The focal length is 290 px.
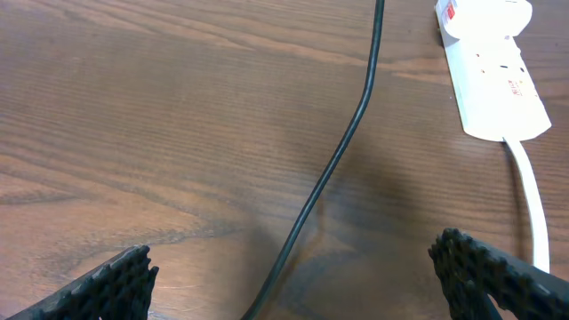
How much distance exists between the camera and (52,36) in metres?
0.28

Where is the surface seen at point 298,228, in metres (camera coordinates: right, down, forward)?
(0.011, 0.047, 0.192)

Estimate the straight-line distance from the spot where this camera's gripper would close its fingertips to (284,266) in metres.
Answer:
0.09

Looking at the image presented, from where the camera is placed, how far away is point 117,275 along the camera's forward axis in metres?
0.08

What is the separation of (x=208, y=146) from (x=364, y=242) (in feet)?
0.44

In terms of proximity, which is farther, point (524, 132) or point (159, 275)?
point (524, 132)

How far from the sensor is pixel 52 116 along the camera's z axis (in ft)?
0.75

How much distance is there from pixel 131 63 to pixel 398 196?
0.26 metres

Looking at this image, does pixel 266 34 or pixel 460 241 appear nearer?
pixel 460 241

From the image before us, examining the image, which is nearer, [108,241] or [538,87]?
[108,241]

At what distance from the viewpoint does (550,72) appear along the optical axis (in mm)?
304

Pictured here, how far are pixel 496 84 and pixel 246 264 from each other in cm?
25.6

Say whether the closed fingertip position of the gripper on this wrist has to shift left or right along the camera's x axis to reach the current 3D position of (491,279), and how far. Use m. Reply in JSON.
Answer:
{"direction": "right", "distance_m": 0.052}

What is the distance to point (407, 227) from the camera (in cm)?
20.1

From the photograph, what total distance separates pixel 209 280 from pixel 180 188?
0.07 metres

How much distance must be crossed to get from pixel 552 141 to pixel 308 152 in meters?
0.22

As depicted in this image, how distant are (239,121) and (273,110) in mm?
31

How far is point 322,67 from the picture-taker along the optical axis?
28.2cm

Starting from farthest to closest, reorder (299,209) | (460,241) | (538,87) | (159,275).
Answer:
1. (538,87)
2. (299,209)
3. (159,275)
4. (460,241)

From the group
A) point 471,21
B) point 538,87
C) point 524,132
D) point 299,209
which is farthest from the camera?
point 538,87

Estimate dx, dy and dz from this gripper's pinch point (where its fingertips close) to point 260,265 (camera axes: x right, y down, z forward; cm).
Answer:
(-1.3, 3.2, 8.6)

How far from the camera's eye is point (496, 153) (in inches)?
9.48

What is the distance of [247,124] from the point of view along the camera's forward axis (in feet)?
0.78

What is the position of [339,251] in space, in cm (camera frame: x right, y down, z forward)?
(3.8, 6.1, 18.9)

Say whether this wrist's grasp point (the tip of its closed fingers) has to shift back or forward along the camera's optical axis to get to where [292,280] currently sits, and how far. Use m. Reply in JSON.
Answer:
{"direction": "forward", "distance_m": 0.083}

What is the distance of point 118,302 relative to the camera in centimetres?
7.9

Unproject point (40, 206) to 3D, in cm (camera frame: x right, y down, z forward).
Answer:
(-16.1, 3.2, 19.1)
